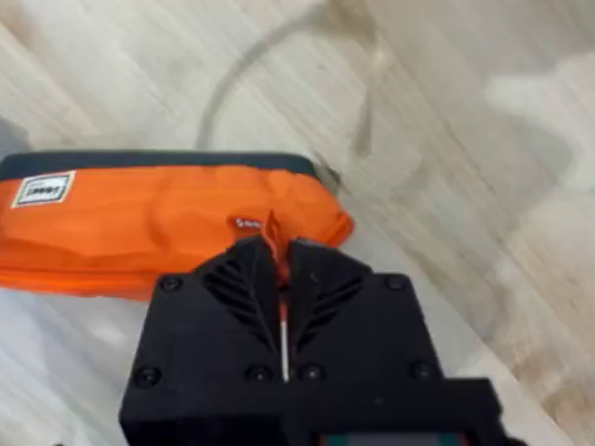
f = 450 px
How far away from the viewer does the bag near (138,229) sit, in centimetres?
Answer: It's roughly 22.8 cm from the lens.
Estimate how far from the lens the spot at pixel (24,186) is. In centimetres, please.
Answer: 25.8 cm.
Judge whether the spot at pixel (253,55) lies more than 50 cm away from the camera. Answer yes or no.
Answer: no
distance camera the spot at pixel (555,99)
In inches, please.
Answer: Somewhere near 9.5 in.
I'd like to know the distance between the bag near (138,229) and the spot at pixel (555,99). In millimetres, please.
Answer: 228 mm
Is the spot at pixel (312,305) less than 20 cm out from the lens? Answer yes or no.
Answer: yes
